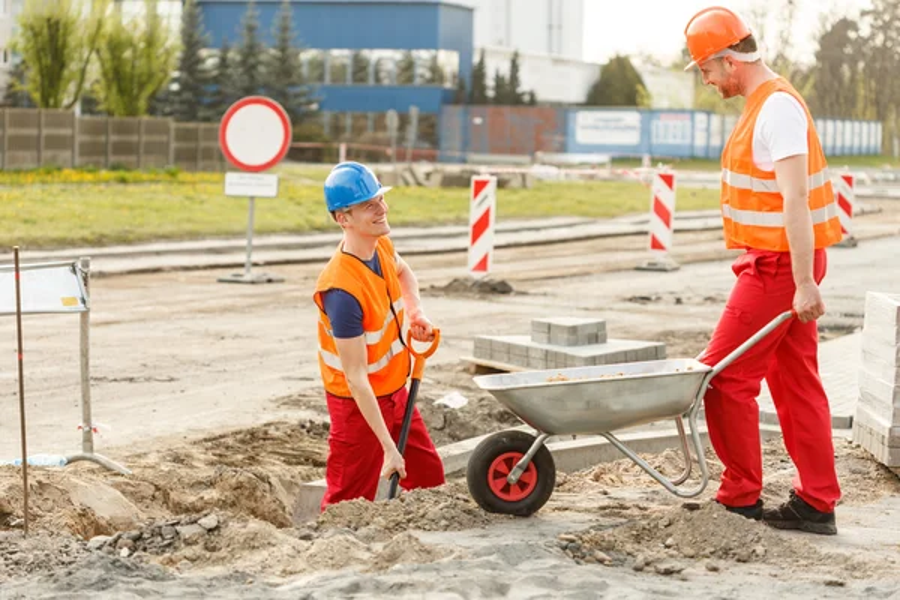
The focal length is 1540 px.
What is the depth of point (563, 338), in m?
10.742
